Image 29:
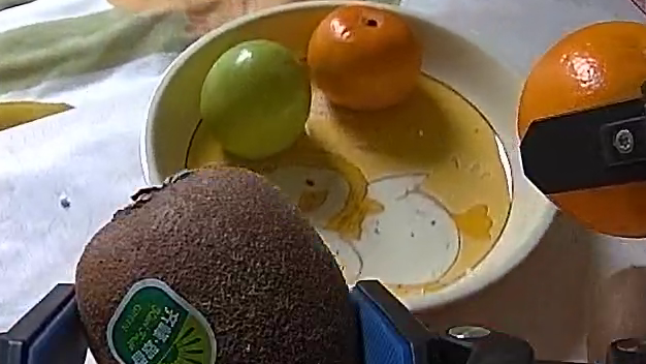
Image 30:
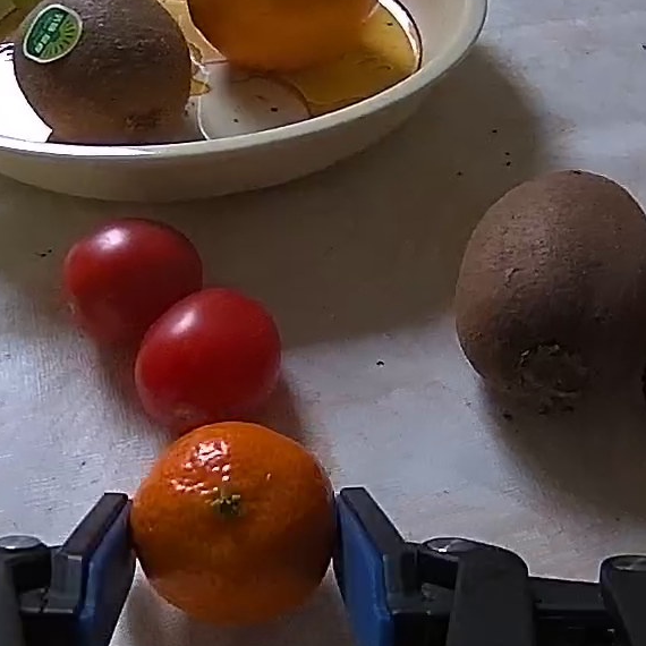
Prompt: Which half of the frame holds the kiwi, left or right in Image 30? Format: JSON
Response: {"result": "left"}

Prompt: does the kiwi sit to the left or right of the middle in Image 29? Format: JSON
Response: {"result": "left"}

